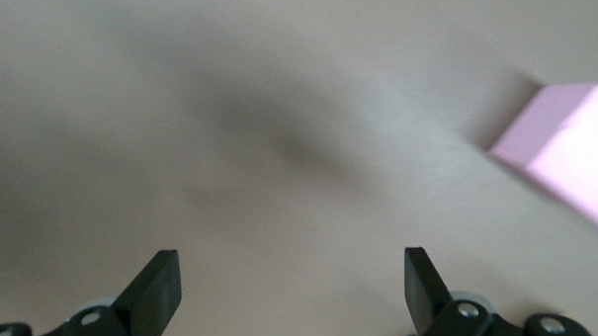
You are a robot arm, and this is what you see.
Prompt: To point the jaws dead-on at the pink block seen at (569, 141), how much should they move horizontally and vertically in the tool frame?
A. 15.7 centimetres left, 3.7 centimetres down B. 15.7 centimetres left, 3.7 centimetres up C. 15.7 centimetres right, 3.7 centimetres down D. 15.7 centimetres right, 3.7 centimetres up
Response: D.

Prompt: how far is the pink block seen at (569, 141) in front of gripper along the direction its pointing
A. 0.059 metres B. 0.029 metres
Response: A.

